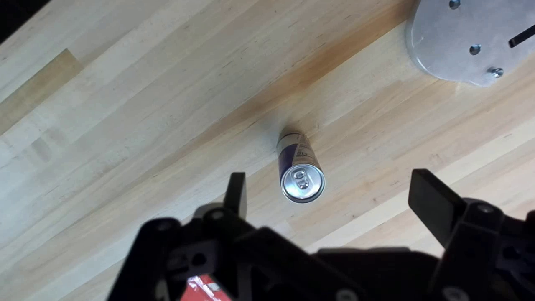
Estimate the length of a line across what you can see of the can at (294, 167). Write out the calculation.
Real size ≈ 4.7 cm
Edges: (279, 169), (319, 165)
Size in pixels = √((319 - 279)² + (169 - 165)²) = 40 px
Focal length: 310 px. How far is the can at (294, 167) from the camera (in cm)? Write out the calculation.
Distance = focal length × real size / size in pixels = 310 × 4.7 / 40 = 36.4 cm
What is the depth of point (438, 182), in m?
0.14
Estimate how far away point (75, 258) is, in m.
0.53
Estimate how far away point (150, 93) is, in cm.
43.8
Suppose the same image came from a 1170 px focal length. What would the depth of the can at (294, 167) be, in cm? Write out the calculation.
Distance = focal length × real size / size in pixels = 1170 × 4.7 / 40 = 137.5 cm
